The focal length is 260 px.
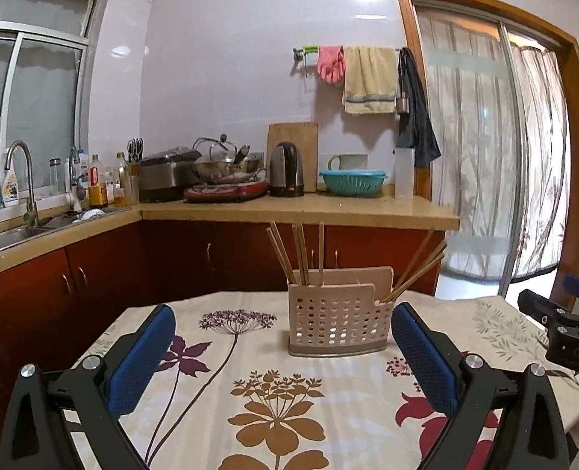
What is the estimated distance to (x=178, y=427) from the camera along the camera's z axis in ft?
0.87

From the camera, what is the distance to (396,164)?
987 millimetres

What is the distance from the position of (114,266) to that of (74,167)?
2.246 ft

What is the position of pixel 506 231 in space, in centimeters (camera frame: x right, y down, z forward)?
(138.6, -2.1, 125.4)

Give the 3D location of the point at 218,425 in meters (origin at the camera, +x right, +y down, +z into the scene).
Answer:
(-0.094, 0.260, 0.280)

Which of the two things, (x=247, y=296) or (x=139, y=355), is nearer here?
(x=139, y=355)

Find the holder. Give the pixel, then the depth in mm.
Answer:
(337,324), 412 mm

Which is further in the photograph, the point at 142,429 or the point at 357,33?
the point at 357,33

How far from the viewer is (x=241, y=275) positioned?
2.917 feet

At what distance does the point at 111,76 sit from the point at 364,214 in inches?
65.42

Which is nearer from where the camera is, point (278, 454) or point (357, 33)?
point (278, 454)

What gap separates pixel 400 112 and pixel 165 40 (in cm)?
157.0

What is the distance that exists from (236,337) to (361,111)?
1.08 metres

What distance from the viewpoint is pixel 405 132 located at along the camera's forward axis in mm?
1047

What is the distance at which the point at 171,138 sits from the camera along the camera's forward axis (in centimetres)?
143.5

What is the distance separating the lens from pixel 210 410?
1.006 ft

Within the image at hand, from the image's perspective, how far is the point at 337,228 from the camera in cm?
76.7

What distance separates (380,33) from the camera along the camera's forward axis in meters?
1.01
